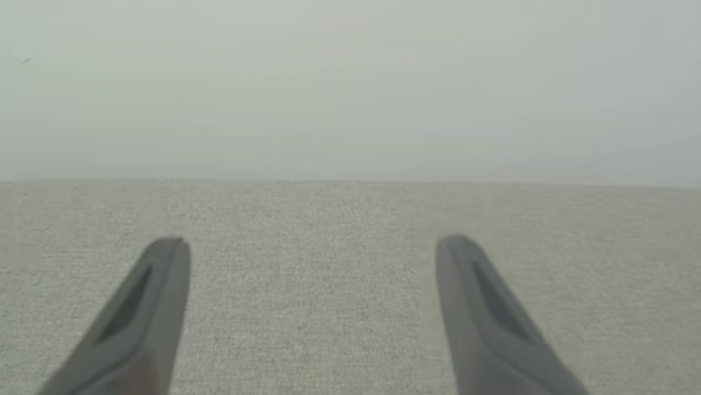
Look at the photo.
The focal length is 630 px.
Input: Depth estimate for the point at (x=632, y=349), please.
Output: ~31.3 centimetres.
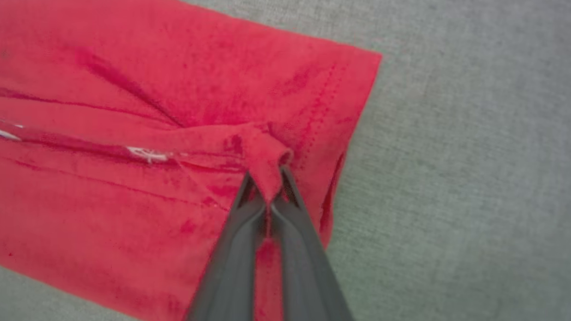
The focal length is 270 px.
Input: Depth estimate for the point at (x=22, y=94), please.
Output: ~11.3 centimetres.
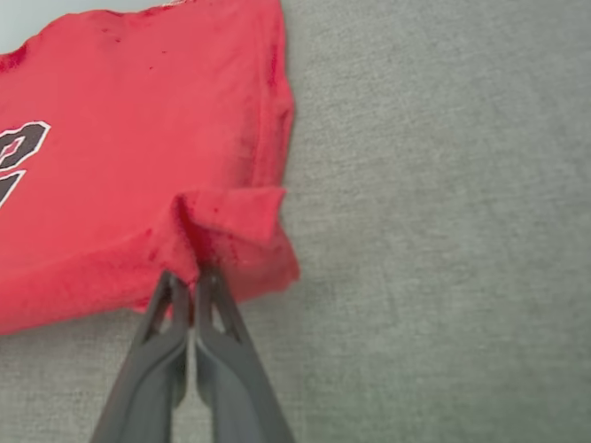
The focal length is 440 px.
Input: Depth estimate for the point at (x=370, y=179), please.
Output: ~17.7 centimetres.
